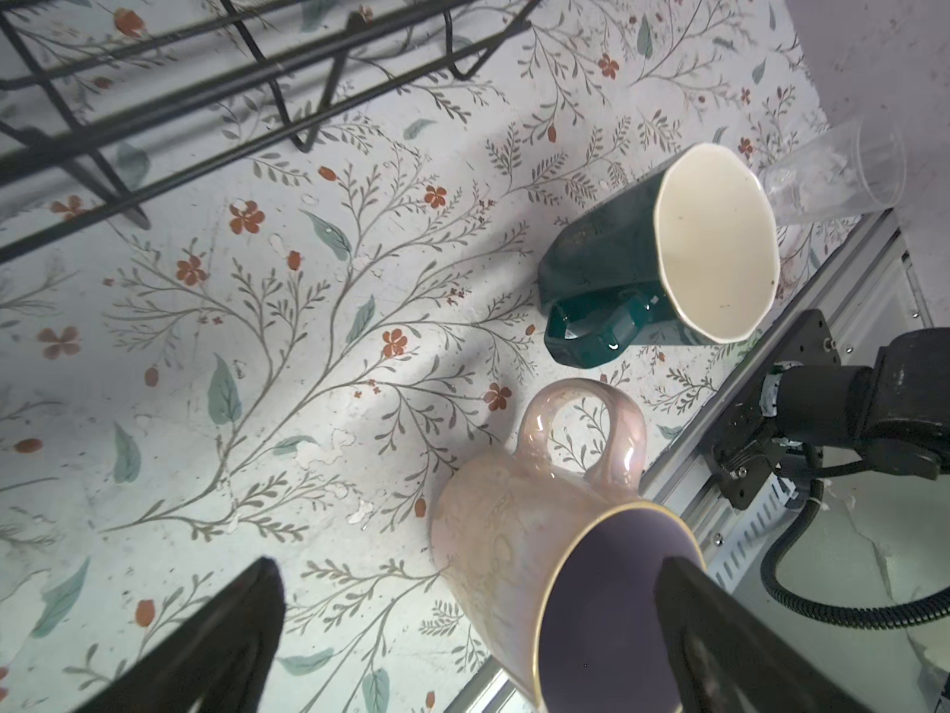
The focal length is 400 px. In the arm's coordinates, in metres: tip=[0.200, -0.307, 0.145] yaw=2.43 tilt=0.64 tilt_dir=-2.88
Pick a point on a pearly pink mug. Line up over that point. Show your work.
Pearly pink mug: pixel (551, 545)
Where the gripper would land: (374, 463)
Gap right in the image ~ 0.045 m
Gap up in the image ~ -0.010 m
Image right, in the arm's axes = (cos(yaw), sin(yaw)) = (cos(2.43), sin(2.43)) = (-0.757, 0.653)
Image up, in the arm's axes = (-sin(yaw), cos(yaw)) = (-0.653, -0.757)
Move = gap right * image right + gap up * image up = 0.045 * (-0.757, 0.653) + (-0.010) * (-0.653, -0.757) = (-0.028, 0.037) m
Goal = tip + move = (0.200, -0.307) + (-0.028, 0.037) = (0.172, -0.270) m
Length of the move = sqrt((-0.028)**2 + 0.037**2) = 0.046 m
Lined up to begin with (within 0.02 m)? 0.046 >= 0.02, so no
